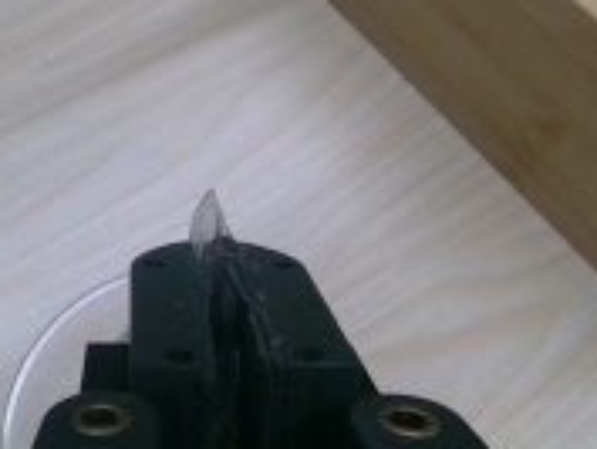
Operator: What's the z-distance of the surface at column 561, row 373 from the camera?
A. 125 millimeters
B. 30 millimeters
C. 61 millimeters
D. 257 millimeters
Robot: D
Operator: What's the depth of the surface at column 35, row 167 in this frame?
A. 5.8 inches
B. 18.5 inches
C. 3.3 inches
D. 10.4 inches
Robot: D
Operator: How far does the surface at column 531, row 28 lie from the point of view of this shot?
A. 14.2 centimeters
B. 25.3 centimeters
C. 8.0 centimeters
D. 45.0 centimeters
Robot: B
